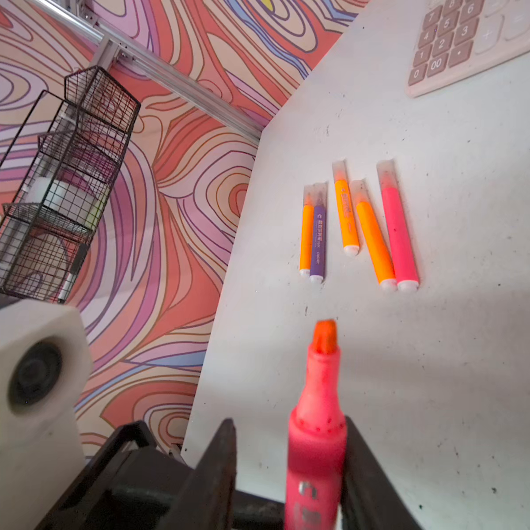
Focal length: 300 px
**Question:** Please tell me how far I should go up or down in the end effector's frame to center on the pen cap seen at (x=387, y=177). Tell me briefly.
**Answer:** Move 3.0 cm up.

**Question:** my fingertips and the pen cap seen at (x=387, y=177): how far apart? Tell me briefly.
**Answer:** Distance is 24.9 cm.

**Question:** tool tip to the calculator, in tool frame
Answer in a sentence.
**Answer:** Move the gripper 15.8 cm right, 13.5 cm up and 22.6 cm forward.

